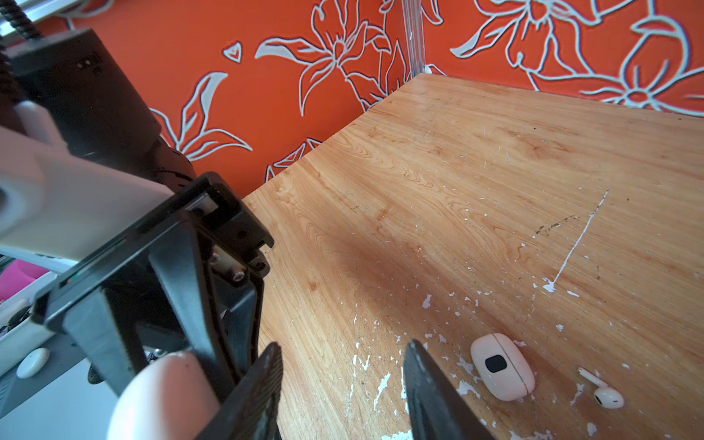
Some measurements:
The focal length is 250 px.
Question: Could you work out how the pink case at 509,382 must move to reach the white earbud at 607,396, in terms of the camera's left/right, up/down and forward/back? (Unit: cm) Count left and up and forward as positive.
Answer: -7.5, -0.1, -1.7

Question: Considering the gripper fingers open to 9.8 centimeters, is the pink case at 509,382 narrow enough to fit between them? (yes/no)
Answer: yes

